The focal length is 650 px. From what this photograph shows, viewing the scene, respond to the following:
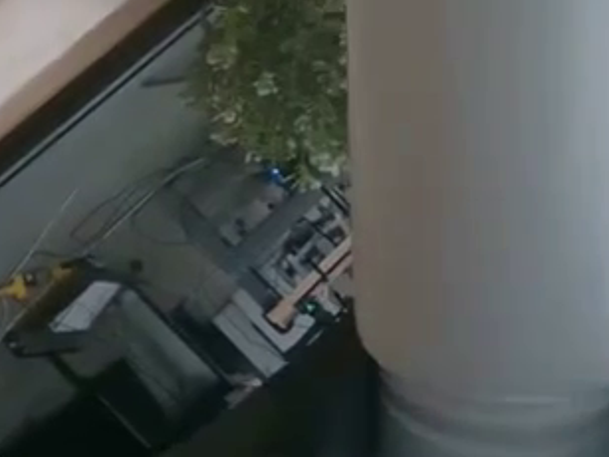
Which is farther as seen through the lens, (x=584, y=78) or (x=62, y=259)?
(x=62, y=259)

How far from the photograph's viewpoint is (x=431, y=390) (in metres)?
0.078

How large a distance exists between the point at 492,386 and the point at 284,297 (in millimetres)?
3646

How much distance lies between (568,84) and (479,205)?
1.6cm

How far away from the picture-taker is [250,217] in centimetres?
368.5

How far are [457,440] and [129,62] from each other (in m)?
0.449

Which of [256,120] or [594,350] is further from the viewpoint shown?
[256,120]

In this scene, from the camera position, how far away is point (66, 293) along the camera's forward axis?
327.4cm

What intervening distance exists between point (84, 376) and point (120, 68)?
3.707 m

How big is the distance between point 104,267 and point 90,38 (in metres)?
3.208

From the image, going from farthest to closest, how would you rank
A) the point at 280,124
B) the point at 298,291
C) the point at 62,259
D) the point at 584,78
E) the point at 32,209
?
the point at 298,291, the point at 62,259, the point at 32,209, the point at 280,124, the point at 584,78

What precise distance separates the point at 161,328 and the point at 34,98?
11.339 ft

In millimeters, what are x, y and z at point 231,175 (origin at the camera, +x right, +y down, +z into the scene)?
(-387, -291, 3671)

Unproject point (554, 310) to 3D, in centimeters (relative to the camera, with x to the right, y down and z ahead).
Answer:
(2.9, 1.0, 7.1)

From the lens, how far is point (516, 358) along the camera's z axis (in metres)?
0.073

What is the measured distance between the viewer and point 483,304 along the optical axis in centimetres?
7.3

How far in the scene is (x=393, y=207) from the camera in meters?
0.079

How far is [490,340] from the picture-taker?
0.241 ft

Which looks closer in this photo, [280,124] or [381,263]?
[381,263]

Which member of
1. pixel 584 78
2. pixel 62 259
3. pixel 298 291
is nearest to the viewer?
pixel 584 78

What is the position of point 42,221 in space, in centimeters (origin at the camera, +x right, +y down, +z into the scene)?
(-101.0, -2.8, 272.2)

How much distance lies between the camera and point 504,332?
7.3 cm

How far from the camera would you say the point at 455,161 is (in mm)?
72
